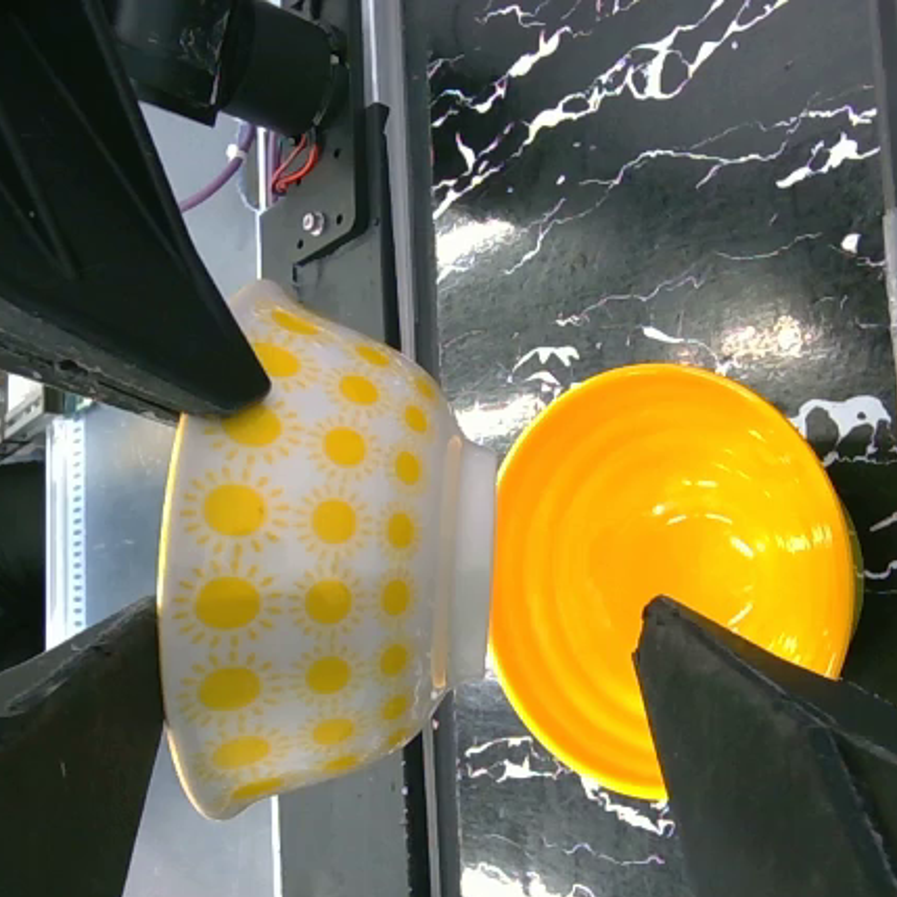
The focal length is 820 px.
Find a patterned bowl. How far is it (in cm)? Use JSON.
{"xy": [329, 542], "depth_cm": 14.3}
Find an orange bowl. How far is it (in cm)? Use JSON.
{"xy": [659, 481], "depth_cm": 27.6}
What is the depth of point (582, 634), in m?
0.290
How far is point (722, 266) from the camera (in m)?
0.298
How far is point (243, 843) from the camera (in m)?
0.535
